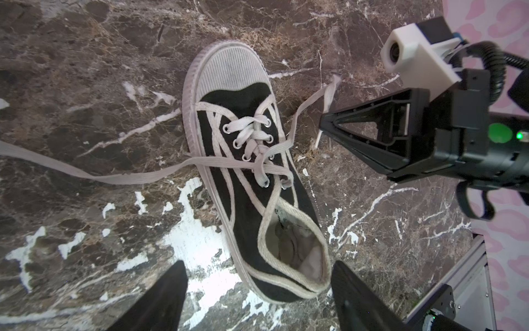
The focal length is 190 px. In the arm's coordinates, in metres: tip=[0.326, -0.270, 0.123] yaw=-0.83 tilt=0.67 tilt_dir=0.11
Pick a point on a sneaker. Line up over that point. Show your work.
Sneaker: pixel (239, 144)
Spot straight below the gripper: (209, 222)
Error right in the image ~ 0.017 m
Error up in the image ~ 0.072 m
Image right, in the arm's axes = (cos(yaw), sin(yaw)) = (cos(-0.83), sin(-0.83)) = (0.675, -0.738)
Image up, in the arm's axes = (-sin(yaw), cos(yaw)) = (0.738, 0.675)
Move = error right * image right + error up * image up = 0.017 * (0.675, -0.738) + 0.072 * (0.738, 0.675) = (0.065, 0.036) m
New position = tip + move = (0.326, -0.270) + (0.065, 0.036) = (0.391, -0.234) m
Distance to move = sqrt(0.065**2 + 0.036**2) = 0.074 m
Lined up already (within 0.02 m)? 0.074 >= 0.02, so no
